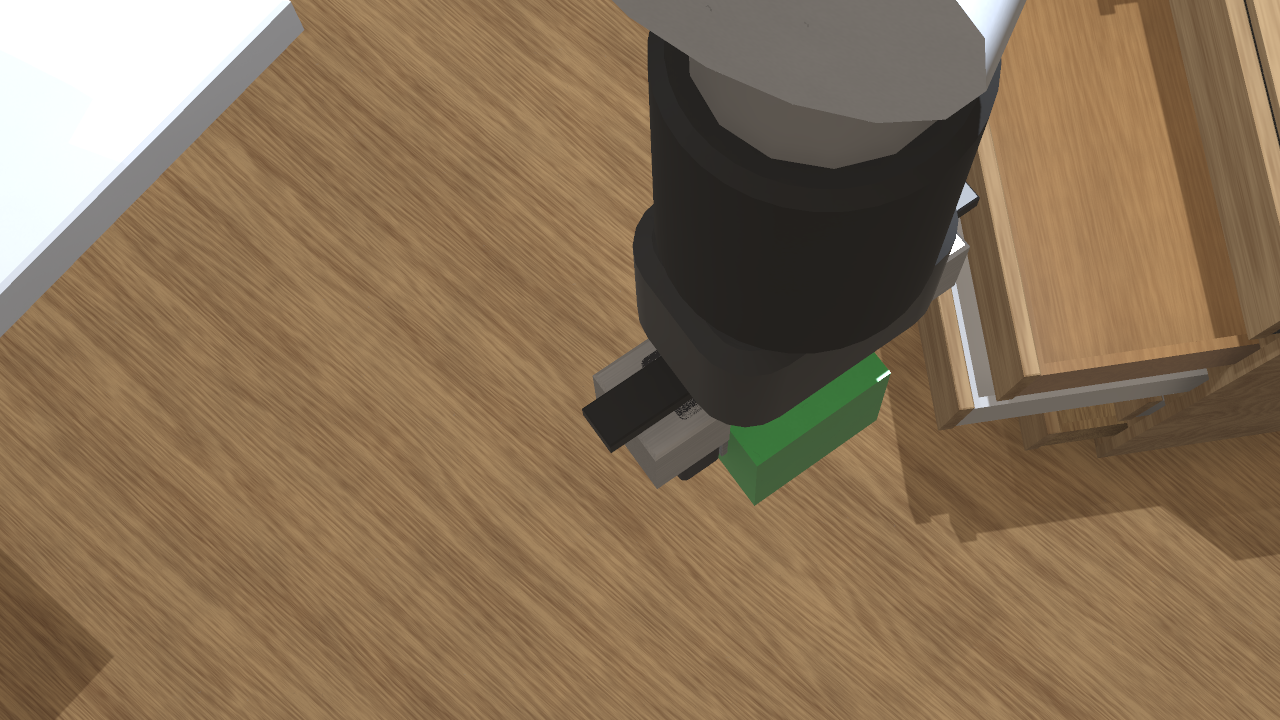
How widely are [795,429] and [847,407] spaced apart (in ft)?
0.06

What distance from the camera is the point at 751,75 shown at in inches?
9.86

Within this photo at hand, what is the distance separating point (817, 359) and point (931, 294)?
0.04 meters

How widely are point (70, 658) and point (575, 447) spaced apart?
49.7 centimetres

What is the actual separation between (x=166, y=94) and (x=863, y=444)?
1017 millimetres

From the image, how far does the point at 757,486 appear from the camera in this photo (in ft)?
1.52

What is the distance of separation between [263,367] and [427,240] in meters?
0.20

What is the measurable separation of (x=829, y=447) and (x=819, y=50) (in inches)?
10.28

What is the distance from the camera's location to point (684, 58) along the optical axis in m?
0.30

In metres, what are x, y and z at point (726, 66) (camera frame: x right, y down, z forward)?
(0.013, -0.045, 0.252)

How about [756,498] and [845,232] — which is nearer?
[845,232]

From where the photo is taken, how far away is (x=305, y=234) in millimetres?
1584

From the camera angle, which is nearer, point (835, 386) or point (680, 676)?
point (835, 386)

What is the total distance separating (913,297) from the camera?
355 millimetres

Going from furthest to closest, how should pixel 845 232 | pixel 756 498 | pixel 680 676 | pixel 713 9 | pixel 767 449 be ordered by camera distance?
pixel 680 676
pixel 756 498
pixel 767 449
pixel 845 232
pixel 713 9

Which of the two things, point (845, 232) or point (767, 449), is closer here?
point (845, 232)

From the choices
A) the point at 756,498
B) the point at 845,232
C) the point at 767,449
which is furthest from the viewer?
the point at 756,498

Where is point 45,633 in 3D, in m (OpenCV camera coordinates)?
(-0.542, 0.249, 1.502)

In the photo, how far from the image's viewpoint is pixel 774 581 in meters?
1.51

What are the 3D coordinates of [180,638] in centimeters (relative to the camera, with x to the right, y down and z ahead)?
(-41.9, 25.4, 150.2)

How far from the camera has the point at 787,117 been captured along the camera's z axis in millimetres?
274

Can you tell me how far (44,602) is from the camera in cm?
150.8

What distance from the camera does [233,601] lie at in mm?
1509
